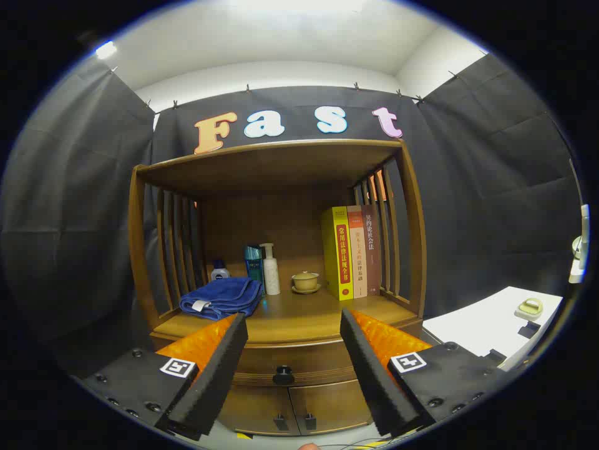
(1) the depth at the point at column 393, row 102? In centimeters, please.
Solution: From the lens, the point at column 393, row 102 is about 124.8 cm away.
(2) Say how far the point at column 279, row 379 is from the point at column 462, row 204. In centimeters, please.
Solution: A straight line from the point at column 279, row 379 to the point at column 462, row 204 would be 158.9 cm long.
(3) Which sits closer to the camera, the point at column 462, row 204 or the point at column 279, row 379, in this frame?
Solution: When the point at column 462, row 204 and the point at column 279, row 379 are compared by distance to the camera, the closer is the point at column 279, row 379.
(4) Quick one: depth of the point at column 218, row 310? In centimeters, please.
Solution: From where the picture was taken, the point at column 218, row 310 is about 41.1 cm away.
